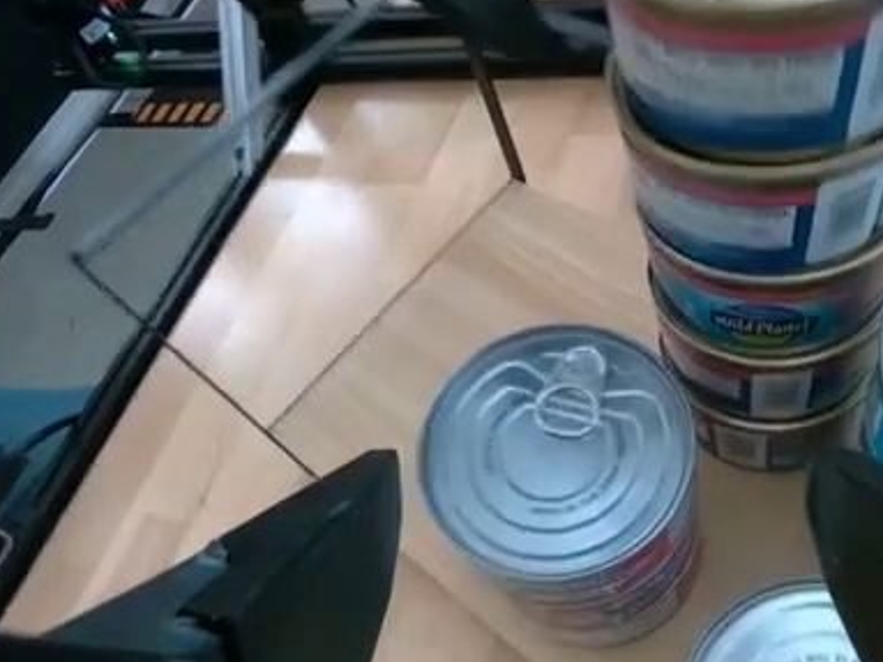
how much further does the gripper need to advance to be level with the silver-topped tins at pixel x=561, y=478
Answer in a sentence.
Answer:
That'd be 10.1 cm.
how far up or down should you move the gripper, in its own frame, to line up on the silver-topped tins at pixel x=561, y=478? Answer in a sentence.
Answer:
Move 5.5 cm down.
